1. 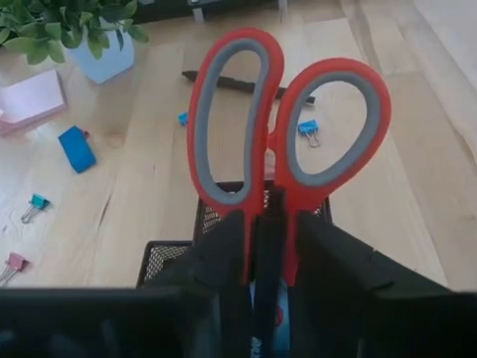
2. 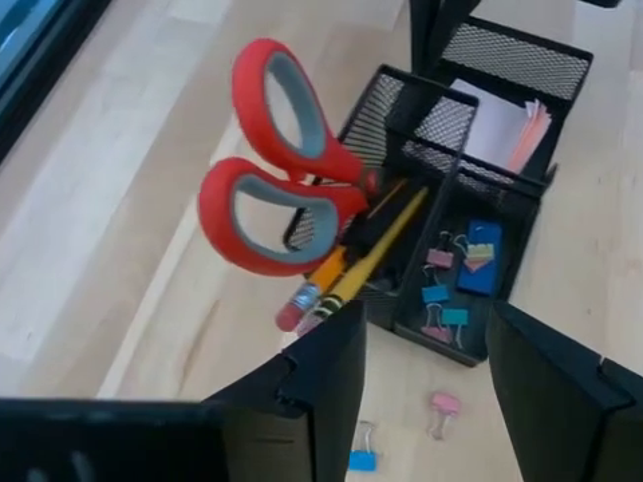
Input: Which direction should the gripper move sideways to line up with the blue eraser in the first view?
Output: Left
